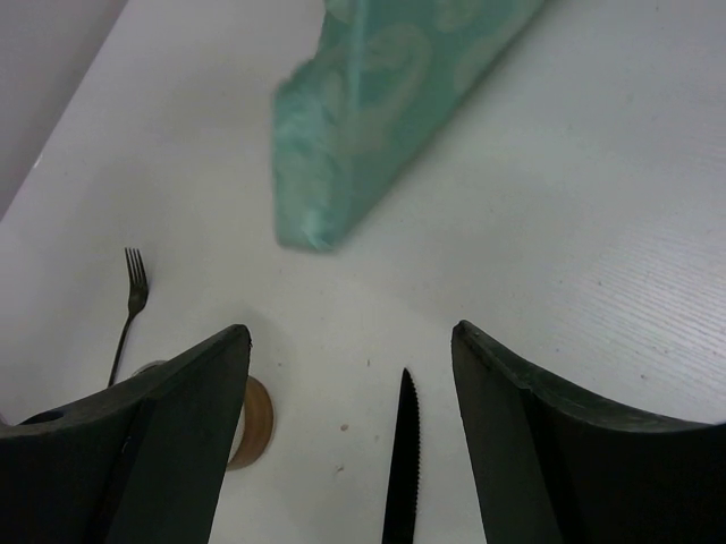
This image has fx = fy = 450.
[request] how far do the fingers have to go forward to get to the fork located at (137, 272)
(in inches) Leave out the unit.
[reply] 7.5
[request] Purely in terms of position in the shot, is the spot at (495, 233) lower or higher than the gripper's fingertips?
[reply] higher
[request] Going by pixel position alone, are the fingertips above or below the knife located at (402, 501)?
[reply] above
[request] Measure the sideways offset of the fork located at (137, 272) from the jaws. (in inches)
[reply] 8.2 to the left
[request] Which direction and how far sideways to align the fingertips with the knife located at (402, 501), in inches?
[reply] 1.1 to the right
